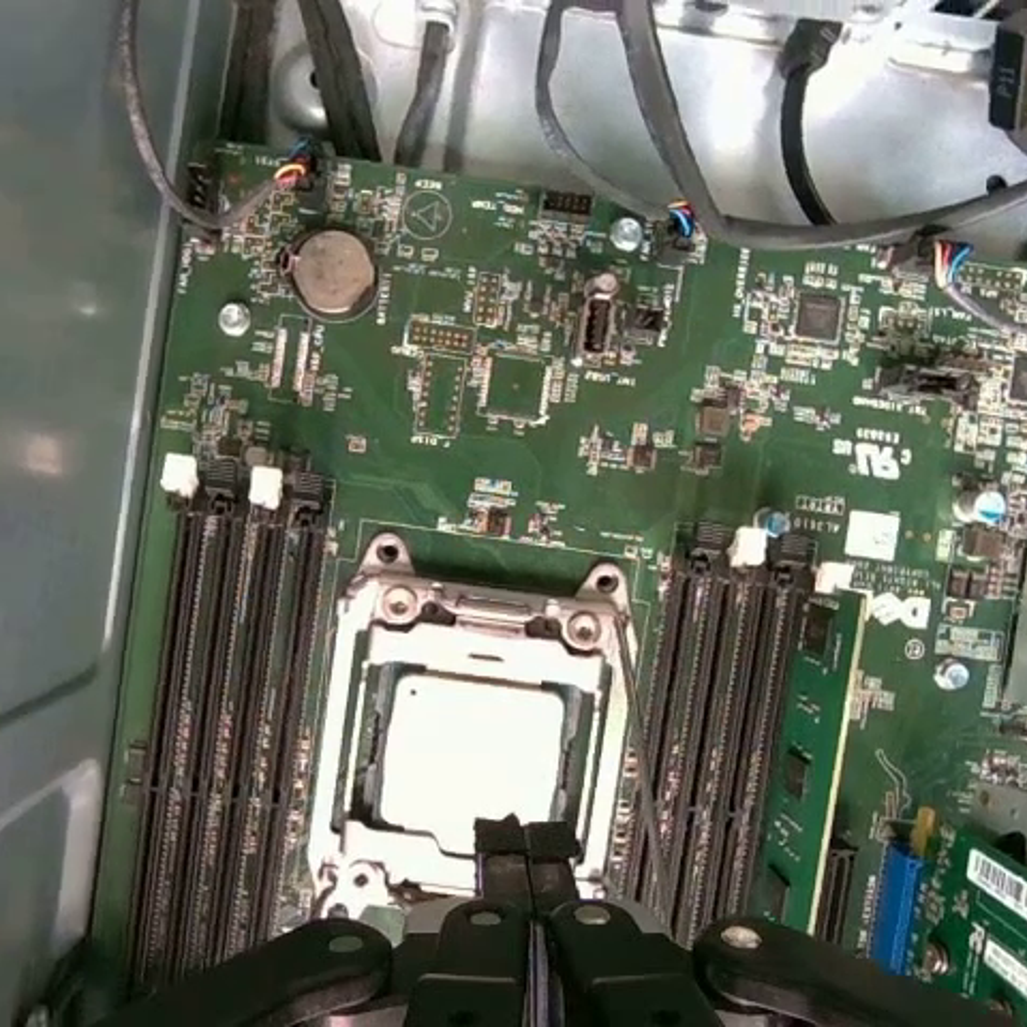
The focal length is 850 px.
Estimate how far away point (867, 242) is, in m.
0.21
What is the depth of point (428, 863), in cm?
21.0
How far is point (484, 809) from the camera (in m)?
0.21
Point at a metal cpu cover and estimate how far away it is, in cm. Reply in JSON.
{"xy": [476, 700], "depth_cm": 20.8}
